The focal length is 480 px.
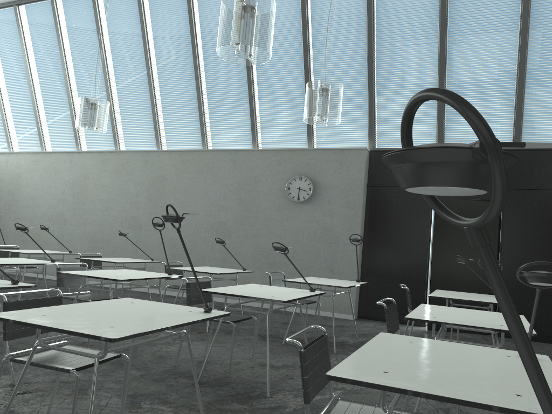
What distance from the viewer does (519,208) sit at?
6.40 meters

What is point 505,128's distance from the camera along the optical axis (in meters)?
6.49

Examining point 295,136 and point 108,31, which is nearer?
point 295,136

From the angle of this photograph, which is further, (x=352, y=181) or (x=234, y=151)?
(x=234, y=151)

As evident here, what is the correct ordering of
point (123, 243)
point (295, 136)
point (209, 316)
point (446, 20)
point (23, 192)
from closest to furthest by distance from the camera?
point (209, 316) → point (446, 20) → point (295, 136) → point (123, 243) → point (23, 192)

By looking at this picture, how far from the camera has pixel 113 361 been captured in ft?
12.6

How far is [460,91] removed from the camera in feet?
21.8

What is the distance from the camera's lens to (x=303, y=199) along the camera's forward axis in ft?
24.1

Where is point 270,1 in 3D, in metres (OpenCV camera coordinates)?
(-0.04, -1.33, 3.11)

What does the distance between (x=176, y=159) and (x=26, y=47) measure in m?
4.17

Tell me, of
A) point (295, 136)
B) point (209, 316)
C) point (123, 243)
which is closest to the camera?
point (209, 316)

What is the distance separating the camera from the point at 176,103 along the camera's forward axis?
8.53 m

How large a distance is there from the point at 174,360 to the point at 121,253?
200 inches

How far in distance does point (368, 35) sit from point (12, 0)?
7091 mm

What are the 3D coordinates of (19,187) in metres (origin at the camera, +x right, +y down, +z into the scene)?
(-5.33, -0.41, 9.91)

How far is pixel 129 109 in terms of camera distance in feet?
29.4

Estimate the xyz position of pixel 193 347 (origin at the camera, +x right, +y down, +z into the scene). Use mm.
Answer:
(-781, 1326, 4515)

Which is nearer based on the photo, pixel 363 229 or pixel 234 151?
pixel 363 229

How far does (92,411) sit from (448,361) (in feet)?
4.51

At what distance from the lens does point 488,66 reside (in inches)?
253

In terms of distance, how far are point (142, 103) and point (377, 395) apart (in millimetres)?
7026

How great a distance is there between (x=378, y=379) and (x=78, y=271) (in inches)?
136

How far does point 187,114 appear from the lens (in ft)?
27.8
